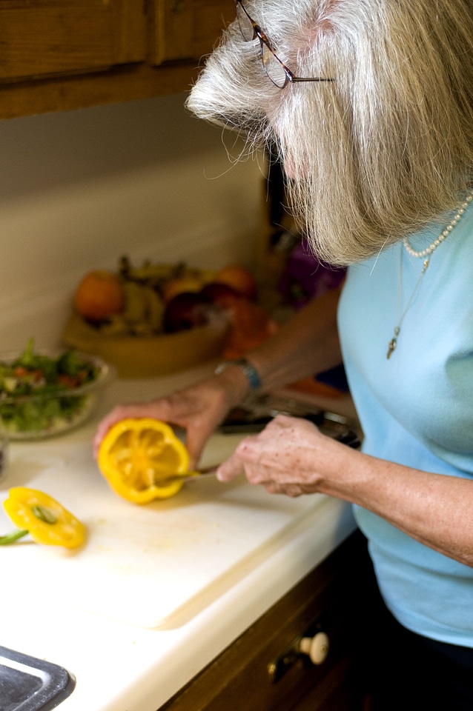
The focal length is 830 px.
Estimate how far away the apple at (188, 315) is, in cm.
151.6
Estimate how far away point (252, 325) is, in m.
1.553
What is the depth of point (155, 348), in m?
1.471
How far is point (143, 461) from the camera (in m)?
1.132
